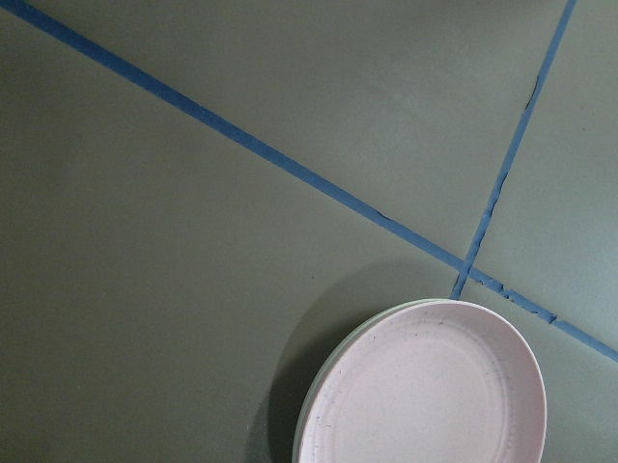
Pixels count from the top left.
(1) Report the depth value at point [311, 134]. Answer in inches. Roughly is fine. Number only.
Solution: 13
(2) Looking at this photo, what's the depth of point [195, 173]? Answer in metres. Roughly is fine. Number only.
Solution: 0.31
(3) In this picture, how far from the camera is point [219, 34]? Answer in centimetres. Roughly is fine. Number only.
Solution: 31
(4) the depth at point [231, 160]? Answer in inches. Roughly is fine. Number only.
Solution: 13
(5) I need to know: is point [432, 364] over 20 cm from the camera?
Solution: Yes
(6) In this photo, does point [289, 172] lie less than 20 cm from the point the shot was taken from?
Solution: No
